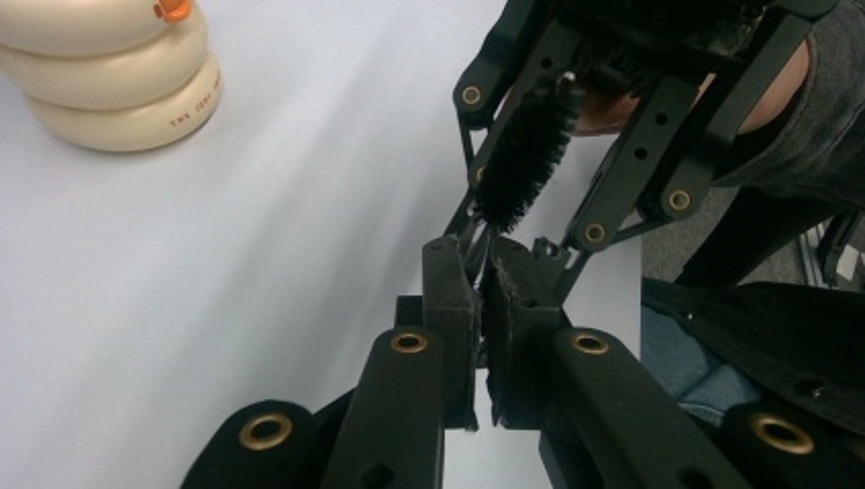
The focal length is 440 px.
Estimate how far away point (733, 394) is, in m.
0.332
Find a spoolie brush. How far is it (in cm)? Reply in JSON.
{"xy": [527, 155], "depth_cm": 9.3}
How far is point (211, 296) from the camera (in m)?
0.227
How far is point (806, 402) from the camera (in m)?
0.318
